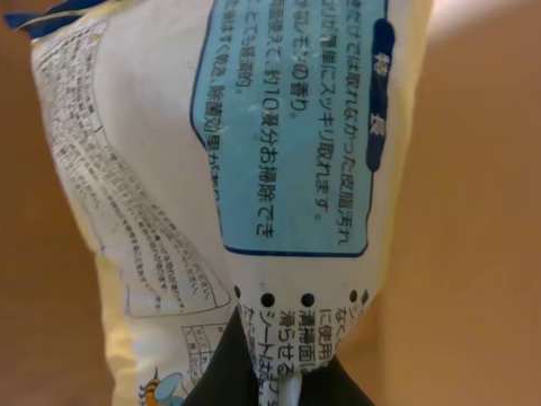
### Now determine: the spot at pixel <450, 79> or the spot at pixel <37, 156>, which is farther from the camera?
spot at pixel <450, 79>

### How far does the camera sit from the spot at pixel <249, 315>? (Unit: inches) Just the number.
2.6

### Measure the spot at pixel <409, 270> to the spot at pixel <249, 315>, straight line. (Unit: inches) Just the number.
14.1

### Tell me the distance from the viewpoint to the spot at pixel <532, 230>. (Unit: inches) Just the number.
12.0

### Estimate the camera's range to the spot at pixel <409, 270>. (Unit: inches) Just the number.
15.2

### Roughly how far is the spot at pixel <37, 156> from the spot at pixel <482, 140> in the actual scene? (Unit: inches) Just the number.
14.4

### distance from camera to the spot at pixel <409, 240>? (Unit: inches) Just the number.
15.3

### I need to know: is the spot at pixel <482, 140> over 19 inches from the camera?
Nope

